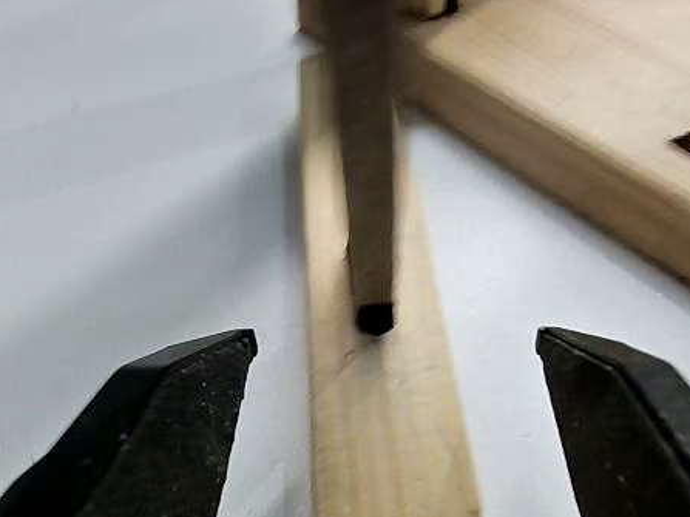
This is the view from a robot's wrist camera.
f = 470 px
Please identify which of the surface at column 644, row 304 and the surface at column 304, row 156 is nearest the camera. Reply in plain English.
Of the surface at column 644, row 304 and the surface at column 304, row 156, the shallower in depth is the surface at column 644, row 304.
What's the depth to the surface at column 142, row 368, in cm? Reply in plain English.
The picture puts the surface at column 142, row 368 at a depth of 7.1 centimeters.
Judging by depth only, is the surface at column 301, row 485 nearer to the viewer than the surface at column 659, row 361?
No.
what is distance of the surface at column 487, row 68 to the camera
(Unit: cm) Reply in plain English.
From where the picture was taken, the surface at column 487, row 68 is about 17.9 centimeters away.
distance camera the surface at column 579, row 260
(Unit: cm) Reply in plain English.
The estimated depth of the surface at column 579, row 260 from the camera is 15.6 centimeters.
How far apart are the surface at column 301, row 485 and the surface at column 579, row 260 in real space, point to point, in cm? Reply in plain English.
A string stretched from the surface at column 301, row 485 to the surface at column 579, row 260 would measure 11.6 centimeters.
